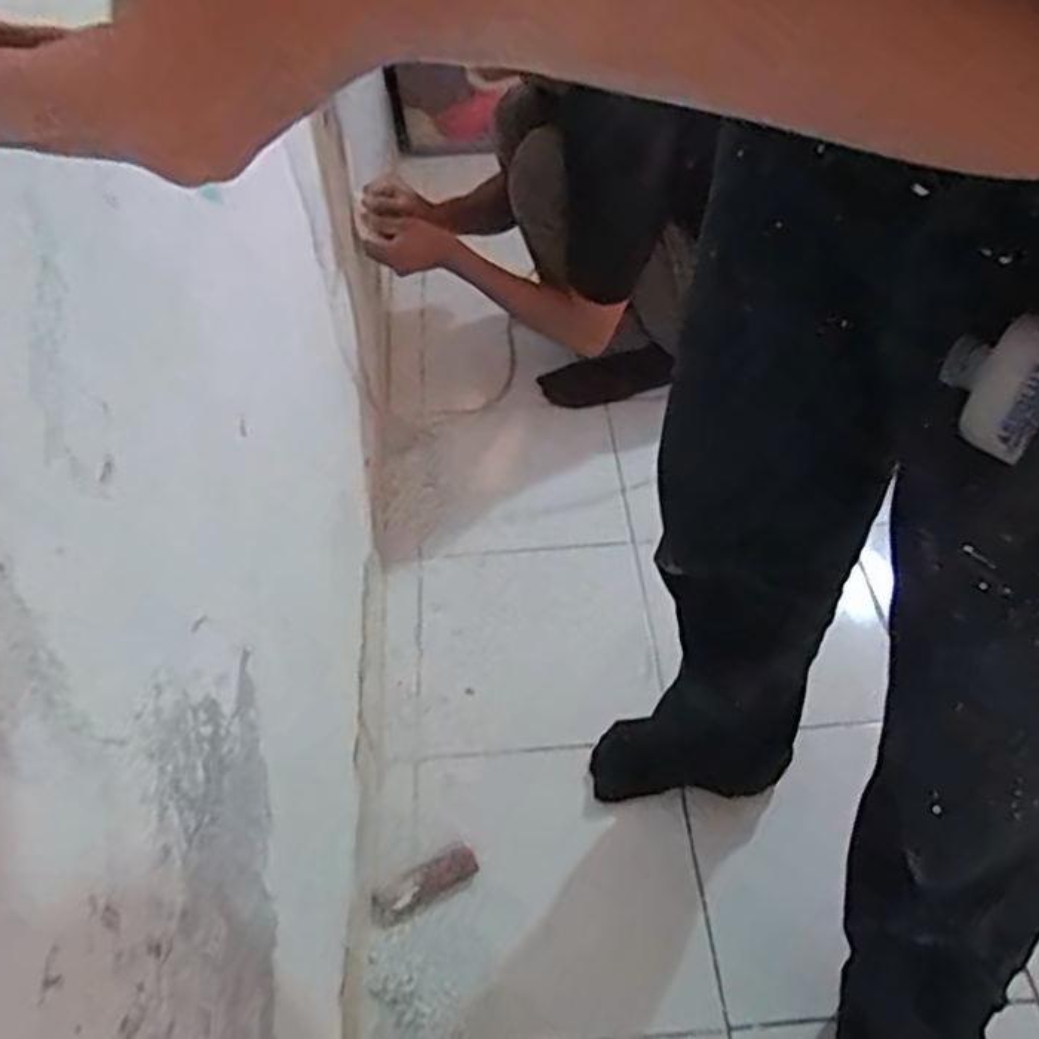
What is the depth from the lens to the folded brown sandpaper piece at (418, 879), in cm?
90.8
